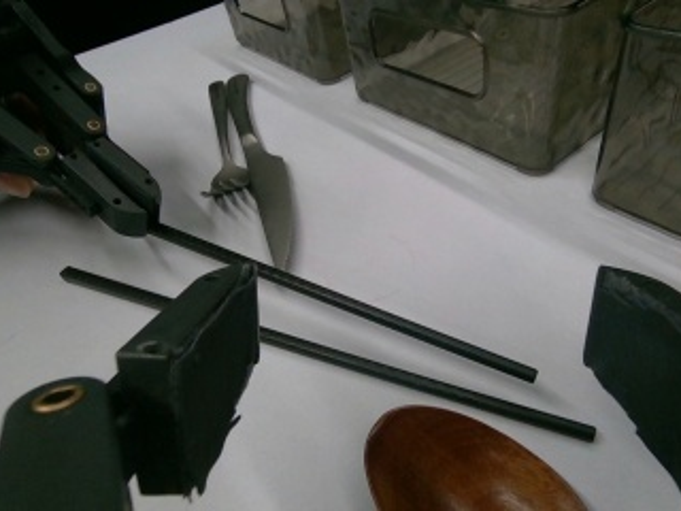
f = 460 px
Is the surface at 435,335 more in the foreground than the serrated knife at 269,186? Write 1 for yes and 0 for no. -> 1
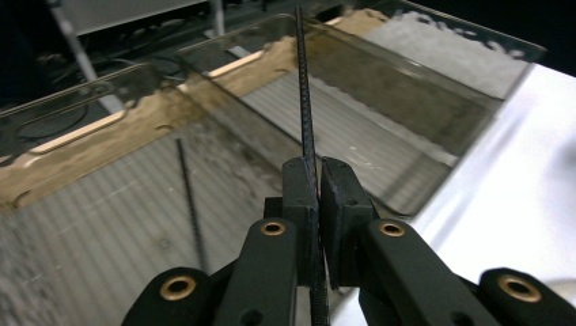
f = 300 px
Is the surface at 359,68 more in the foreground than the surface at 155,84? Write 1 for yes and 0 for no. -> 0
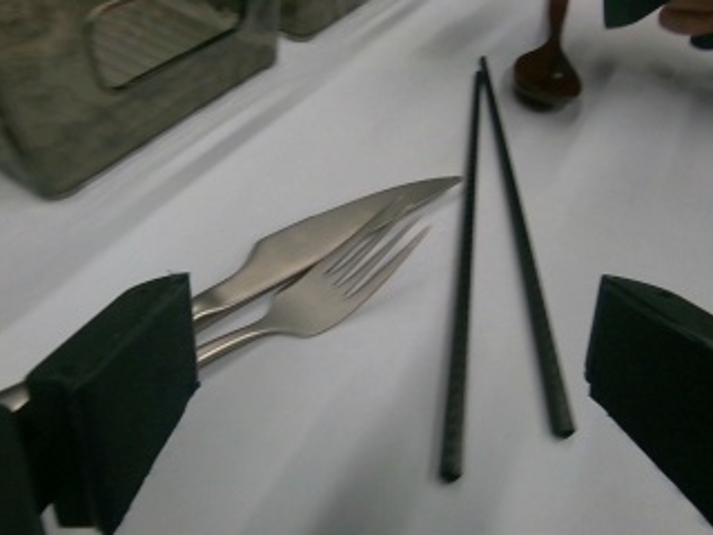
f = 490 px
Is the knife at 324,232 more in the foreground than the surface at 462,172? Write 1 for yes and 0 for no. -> 1
